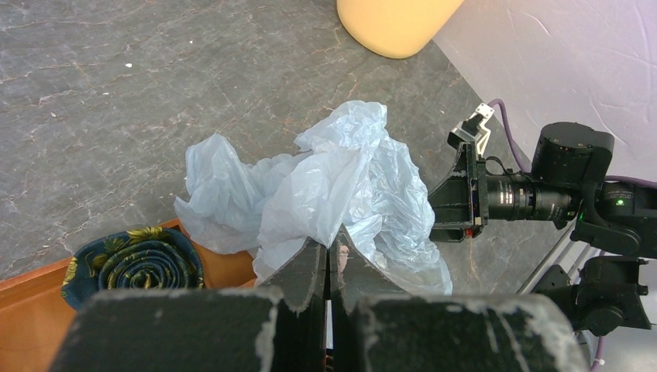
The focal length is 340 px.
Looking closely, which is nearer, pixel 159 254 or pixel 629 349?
pixel 159 254

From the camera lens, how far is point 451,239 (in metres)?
0.471

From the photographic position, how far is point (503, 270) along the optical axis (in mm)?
536

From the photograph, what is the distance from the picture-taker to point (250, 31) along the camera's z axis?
55.3cm

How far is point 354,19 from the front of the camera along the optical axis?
2.048 ft

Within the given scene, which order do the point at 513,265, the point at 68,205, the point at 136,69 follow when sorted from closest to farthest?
1. the point at 68,205
2. the point at 136,69
3. the point at 513,265

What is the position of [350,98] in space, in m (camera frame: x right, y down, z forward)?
(0.029, -0.153, 0.575)

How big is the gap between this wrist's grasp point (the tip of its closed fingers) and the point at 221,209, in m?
0.186

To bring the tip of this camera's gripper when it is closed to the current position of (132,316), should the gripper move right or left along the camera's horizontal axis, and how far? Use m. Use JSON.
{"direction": "left", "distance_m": 0.017}

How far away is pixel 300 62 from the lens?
22.27 inches

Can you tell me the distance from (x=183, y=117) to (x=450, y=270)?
0.429m

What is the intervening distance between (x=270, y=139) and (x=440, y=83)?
427 mm

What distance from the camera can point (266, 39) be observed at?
0.558 meters

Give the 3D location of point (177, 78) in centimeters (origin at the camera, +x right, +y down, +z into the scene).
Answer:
(-21.3, -14.8, 45.4)

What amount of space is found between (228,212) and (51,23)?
36.2 cm

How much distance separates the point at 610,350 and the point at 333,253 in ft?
2.223

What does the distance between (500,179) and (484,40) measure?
0.480 meters

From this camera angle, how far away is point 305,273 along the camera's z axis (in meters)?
0.090

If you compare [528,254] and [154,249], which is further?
[528,254]

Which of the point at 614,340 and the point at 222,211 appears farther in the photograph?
the point at 614,340

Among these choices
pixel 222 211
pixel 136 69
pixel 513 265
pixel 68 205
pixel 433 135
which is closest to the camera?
pixel 222 211

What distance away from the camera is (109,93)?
40.6cm

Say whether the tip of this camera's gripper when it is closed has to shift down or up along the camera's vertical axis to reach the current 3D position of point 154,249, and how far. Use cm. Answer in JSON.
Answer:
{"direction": "down", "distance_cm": 3.9}

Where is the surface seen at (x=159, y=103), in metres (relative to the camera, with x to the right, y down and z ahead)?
(-0.224, -0.108, 0.427)

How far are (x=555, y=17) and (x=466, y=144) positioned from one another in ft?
1.460

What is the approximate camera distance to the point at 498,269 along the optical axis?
0.533 m

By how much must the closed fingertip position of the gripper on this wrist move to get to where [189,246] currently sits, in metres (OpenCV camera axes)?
(-0.130, 0.036, 0.156)
